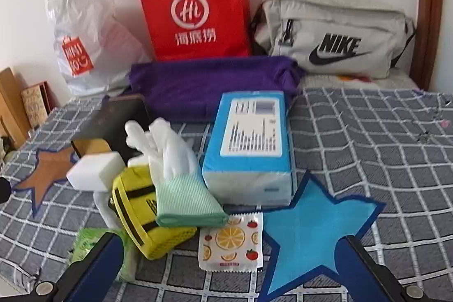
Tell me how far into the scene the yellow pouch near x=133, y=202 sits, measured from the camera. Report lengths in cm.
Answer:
It's roughly 26.0cm from the lens.
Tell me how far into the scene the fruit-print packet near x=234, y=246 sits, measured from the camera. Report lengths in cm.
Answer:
It's roughly 23.9cm from the lens.
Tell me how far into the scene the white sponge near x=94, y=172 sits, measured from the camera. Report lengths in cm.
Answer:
It's roughly 29.3cm from the lens.
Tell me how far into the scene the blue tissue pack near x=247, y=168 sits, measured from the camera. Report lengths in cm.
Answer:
It's roughly 24.7cm from the lens.
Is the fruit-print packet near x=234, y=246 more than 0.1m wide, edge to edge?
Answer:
No
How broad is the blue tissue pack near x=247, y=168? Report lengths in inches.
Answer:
About 3.5in.
